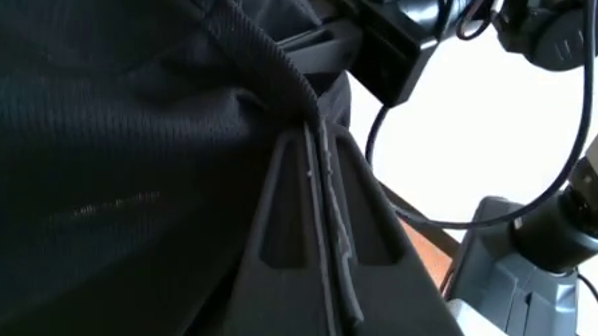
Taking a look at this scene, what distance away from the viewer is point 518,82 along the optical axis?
1.343 meters

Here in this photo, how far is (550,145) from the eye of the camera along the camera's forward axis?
140.1 cm

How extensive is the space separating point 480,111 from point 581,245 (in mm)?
1012

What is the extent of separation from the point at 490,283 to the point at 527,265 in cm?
6.5

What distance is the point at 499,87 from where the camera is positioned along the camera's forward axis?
1375mm

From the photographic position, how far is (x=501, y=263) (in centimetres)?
53.6

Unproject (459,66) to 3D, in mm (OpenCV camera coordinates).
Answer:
(510, -325, 1398)

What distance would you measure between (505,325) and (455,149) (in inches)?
45.27

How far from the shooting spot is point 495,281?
20.39 inches

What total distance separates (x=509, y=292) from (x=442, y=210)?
1.237 meters

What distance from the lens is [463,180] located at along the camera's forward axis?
1.607 metres

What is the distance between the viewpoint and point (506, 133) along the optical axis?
1.445m

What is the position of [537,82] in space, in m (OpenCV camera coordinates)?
(0.709, -0.257, 1.314)

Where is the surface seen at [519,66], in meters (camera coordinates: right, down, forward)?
(0.658, -0.305, 1.314)

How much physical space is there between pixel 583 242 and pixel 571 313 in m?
0.091

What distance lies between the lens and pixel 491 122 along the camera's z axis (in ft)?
4.745

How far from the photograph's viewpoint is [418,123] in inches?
61.73
